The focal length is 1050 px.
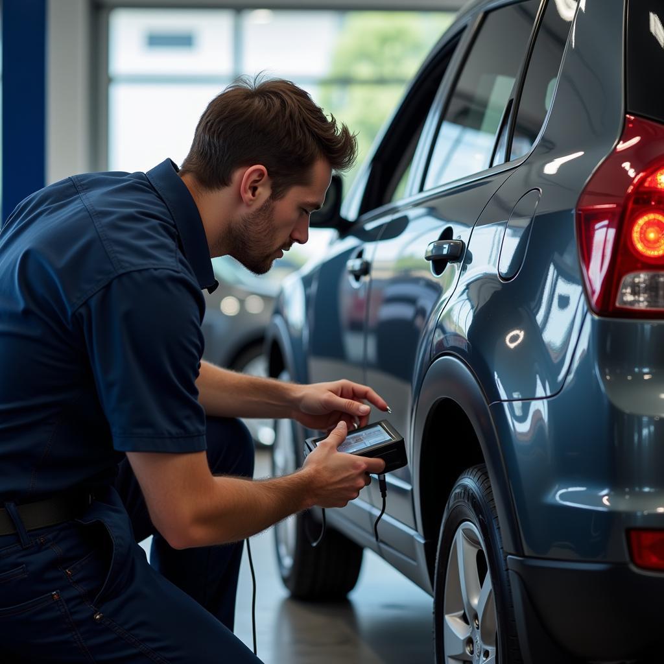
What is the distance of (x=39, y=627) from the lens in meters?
1.67

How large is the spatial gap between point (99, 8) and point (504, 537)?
11.3m

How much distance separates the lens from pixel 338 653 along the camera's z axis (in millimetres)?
2932

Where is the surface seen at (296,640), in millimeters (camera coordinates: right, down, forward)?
(-102, 896, 3035)

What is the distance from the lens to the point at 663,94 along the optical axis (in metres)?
1.64

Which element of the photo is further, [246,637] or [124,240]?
[246,637]

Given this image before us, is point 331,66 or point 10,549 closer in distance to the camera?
point 10,549

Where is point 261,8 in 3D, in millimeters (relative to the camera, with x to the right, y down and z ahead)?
(-787, -3621, 11703)

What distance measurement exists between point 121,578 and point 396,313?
0.92 metres

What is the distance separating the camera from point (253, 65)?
39.5 feet

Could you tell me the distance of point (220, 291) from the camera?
25.5 ft

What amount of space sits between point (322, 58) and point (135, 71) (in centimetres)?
215

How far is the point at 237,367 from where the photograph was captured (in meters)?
7.62

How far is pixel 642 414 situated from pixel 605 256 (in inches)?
9.2

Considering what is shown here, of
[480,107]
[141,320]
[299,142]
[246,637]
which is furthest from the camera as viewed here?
[246,637]

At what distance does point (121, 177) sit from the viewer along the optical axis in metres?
1.88

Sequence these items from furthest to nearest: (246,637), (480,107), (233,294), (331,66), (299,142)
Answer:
(331,66), (233,294), (246,637), (480,107), (299,142)

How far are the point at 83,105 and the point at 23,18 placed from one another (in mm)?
2425

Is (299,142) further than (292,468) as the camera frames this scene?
No

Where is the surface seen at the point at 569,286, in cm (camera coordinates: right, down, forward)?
(35, -7, 155)

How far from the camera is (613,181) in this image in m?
1.54

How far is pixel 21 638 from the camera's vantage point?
1688 mm

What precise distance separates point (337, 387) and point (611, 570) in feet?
3.24
